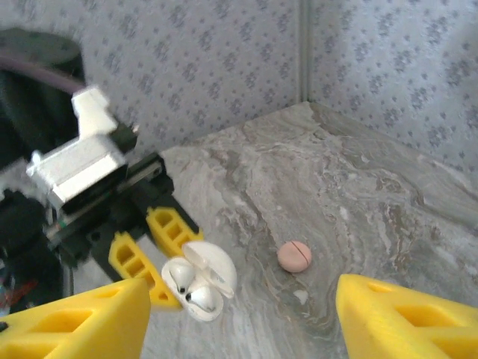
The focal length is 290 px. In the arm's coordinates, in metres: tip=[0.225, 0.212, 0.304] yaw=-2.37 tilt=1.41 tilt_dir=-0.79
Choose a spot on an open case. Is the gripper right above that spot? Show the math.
Open case: pixel (201, 283)
Where the gripper would land: below the picture
Gap right in the picture ≈ -0.035 m
Gap up in the picture ≈ 0.060 m
Picture right, in the arm's axes = (cos(yaw), sin(yaw)) = (cos(-2.37), sin(-2.37)) = (-0.717, -0.697)
Picture up, in the arm's axes = (-sin(yaw), cos(yaw)) = (0.697, -0.717)
Move = gap right × picture right + gap up × picture up = -0.035 × (-0.717, -0.697) + 0.060 × (0.697, -0.717) = (0.067, -0.019) m
New position = tip + move = (0.225, 0.212) + (0.067, -0.019) = (0.292, 0.193) m
Length of the move = √(0.067² + (-0.019)²) = 0.070 m
Lined up (within 0.02 m)? 0.070 ≥ 0.02, so no
